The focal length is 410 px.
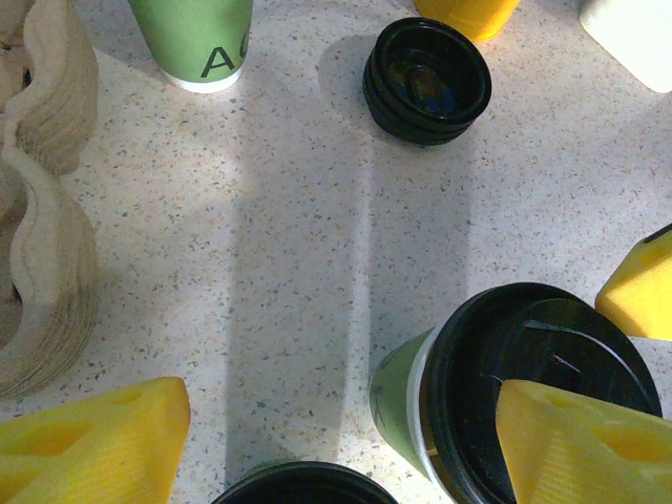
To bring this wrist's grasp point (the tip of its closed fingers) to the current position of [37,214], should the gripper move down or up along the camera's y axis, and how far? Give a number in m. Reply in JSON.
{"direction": "up", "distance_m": 0.049}

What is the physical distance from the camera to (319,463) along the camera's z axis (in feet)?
0.447

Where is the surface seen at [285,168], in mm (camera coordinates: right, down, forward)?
(-35, -58, 285)

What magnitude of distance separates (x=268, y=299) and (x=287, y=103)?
147 mm

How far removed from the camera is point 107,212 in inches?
9.92

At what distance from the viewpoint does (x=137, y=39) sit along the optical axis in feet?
0.964

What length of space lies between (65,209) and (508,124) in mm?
318

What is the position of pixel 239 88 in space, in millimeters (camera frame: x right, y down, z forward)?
(-70, -119, 297)

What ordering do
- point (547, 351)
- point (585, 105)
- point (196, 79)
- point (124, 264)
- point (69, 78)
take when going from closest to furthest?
point (547, 351), point (69, 78), point (124, 264), point (196, 79), point (585, 105)

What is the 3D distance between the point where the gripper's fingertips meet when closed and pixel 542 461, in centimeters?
4.1

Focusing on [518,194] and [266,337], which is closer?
[266,337]

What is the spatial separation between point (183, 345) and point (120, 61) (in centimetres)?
20.5

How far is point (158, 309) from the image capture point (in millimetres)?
241

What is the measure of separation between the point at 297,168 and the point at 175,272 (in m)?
0.107

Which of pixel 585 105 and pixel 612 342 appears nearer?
pixel 612 342

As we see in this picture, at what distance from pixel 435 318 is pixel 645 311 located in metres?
0.132

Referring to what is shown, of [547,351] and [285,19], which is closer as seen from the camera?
[547,351]

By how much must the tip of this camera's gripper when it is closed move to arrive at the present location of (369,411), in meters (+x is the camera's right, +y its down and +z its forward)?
(0.019, 0.062, 0.153)

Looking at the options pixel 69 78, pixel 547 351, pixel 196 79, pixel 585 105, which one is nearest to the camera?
pixel 547 351

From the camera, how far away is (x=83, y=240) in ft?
0.612

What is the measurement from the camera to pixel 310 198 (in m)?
0.281

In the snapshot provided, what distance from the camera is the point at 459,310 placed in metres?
0.152

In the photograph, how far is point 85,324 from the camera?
185 mm

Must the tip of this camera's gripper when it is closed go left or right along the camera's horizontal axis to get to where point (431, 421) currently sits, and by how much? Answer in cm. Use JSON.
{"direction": "right", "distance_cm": 3.1}

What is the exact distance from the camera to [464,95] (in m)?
0.300

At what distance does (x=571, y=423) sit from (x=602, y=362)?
0.089 m

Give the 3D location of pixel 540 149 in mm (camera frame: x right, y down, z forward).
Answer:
(168, -84, 335)
